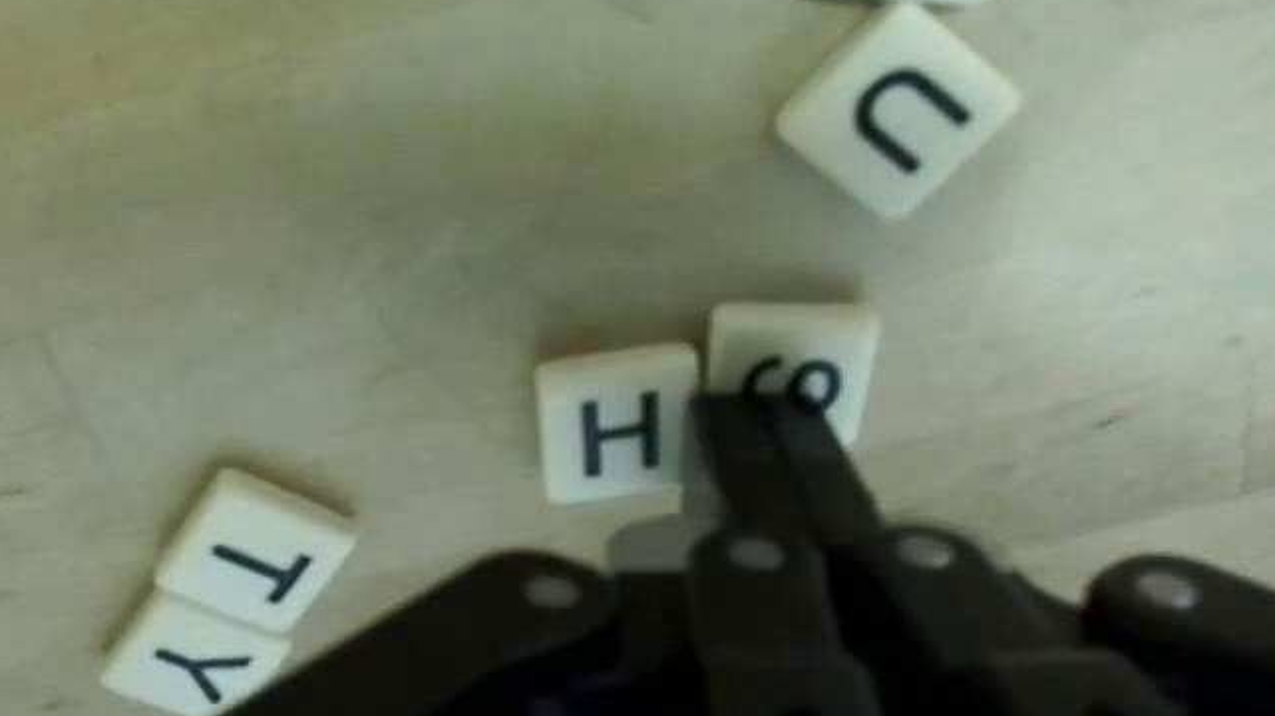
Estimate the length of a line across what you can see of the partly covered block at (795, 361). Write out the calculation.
Physical span ≈ 2.0 cm
Edge pixels: (707, 345), (869, 376)
Span in the image = √((869 − 707)² + (376 − 345)²) = 165 px
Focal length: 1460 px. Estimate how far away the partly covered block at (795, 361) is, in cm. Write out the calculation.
Depth = focal length × physical span ÷ span in the image = 1460 × 2.0 ÷ 165 = 17.7 cm
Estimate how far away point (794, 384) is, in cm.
16.9
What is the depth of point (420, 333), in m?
0.164
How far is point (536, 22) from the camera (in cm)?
14.4
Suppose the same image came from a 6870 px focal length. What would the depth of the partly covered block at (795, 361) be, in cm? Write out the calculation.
Depth = focal length × physical span ÷ span in the image = 6870 × 2.0 ÷ 165 = 83.3 cm
